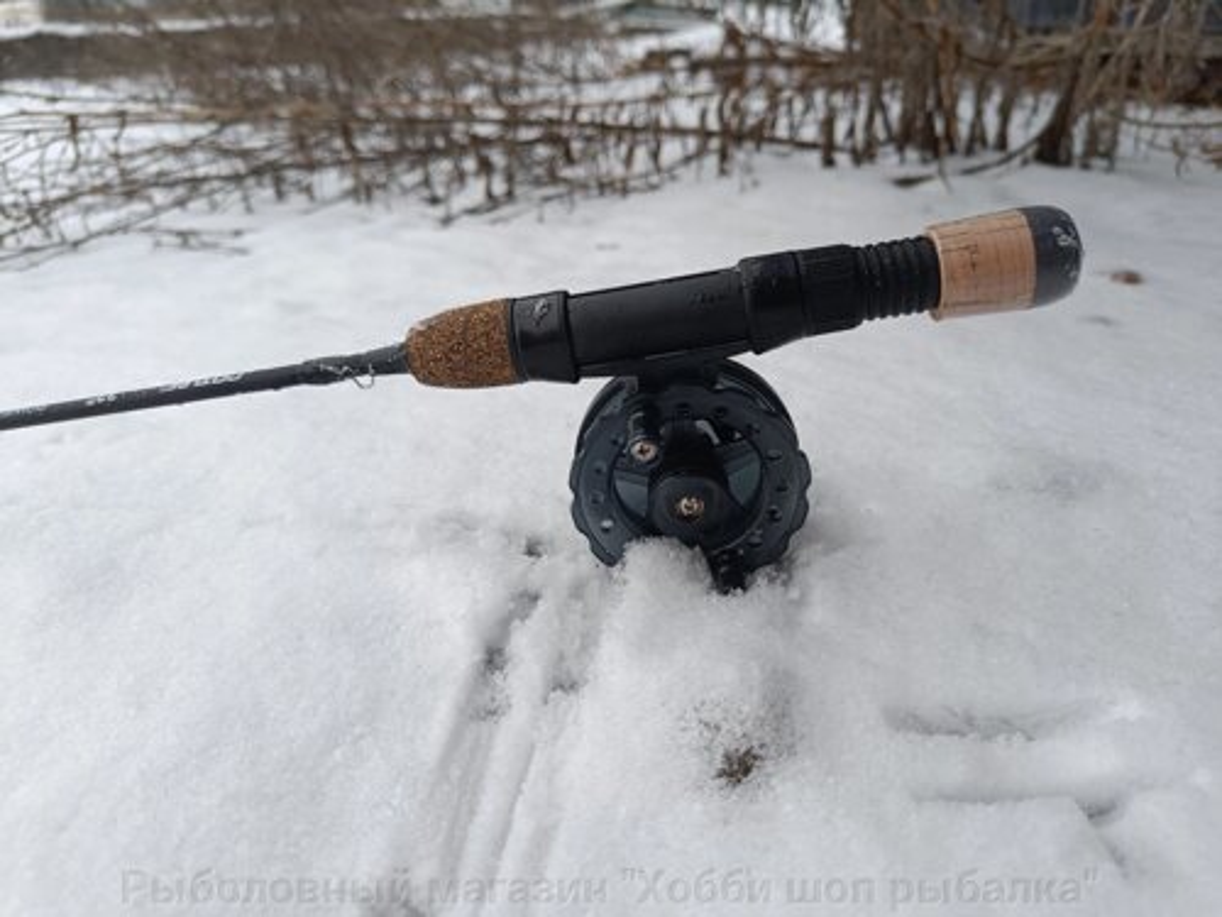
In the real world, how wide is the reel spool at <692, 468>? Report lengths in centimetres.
6.7 cm
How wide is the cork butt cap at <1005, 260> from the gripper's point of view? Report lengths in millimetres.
25 mm
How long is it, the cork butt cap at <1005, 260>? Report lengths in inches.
1.5 in
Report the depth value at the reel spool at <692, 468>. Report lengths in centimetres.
34.1 cm
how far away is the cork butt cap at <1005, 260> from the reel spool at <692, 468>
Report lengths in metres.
0.100 m
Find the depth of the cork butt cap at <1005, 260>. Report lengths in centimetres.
31.6 cm
